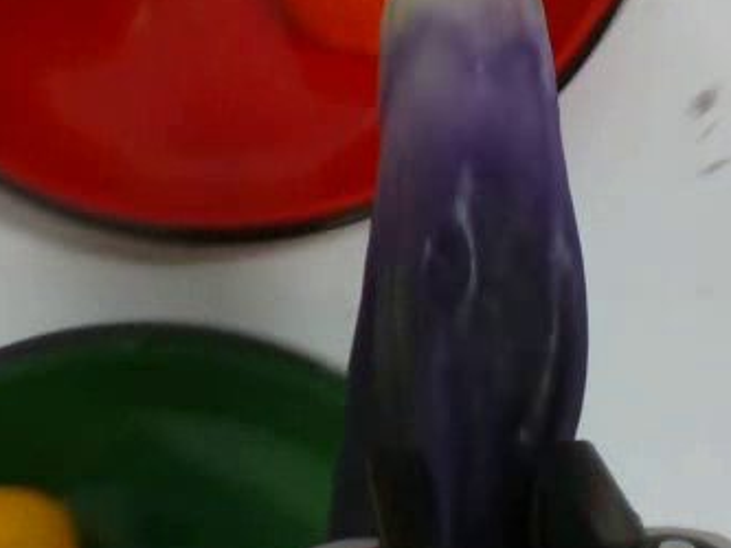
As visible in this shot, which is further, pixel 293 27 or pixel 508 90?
pixel 293 27

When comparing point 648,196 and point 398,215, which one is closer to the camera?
point 398,215

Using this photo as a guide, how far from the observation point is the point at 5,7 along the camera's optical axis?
40.0 centimetres

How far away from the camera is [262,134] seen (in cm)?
38.9

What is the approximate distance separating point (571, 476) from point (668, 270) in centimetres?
21.9

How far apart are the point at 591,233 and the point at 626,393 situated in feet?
0.16

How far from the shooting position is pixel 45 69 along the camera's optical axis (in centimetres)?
39.5

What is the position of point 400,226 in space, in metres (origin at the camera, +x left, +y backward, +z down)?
(-0.005, -0.193, -0.007)

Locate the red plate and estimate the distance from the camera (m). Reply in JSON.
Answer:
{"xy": [185, 106], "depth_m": 0.392}

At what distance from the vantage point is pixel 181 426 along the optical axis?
355 millimetres

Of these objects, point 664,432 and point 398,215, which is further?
point 664,432

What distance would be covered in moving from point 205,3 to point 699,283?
0.17 m

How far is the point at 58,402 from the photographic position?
13.90 inches

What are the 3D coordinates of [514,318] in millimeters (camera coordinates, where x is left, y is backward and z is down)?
(-21, -188, 6)

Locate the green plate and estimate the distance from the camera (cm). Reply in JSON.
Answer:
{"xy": [145, 439], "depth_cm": 35.8}

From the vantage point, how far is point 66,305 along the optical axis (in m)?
0.38

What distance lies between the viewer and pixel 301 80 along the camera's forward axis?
0.40 m

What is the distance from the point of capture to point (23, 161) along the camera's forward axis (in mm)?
364

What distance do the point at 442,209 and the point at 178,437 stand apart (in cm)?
18.7

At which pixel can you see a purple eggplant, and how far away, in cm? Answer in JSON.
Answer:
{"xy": [475, 305], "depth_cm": 18.7}
